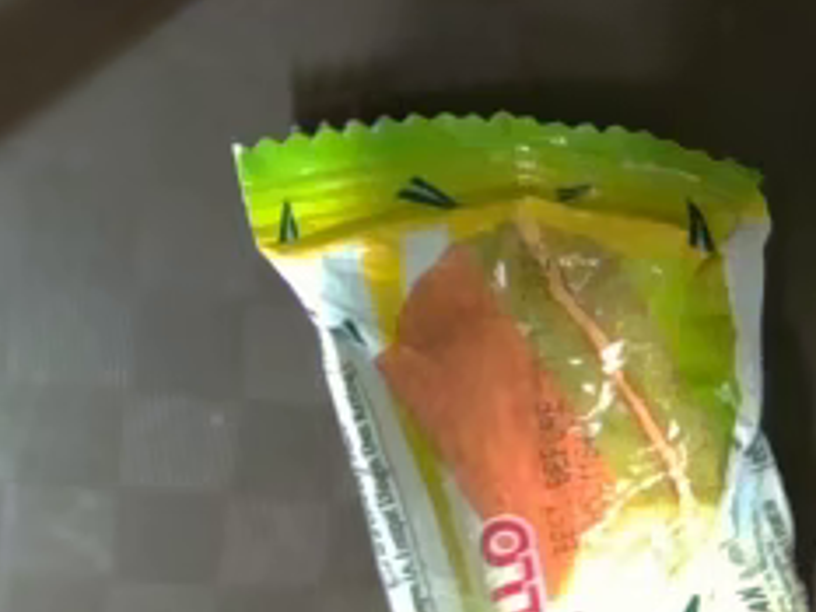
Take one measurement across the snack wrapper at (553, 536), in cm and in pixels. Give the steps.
Real span ≈ 5.0 cm
Edge pixels: (375, 554), (790, 514)
Span in pixels = sqrt((790 - 375)^2 + (554 - 514)^2) = 417 px
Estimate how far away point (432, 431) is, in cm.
12.2
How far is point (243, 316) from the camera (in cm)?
13.1
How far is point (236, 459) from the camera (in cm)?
13.6
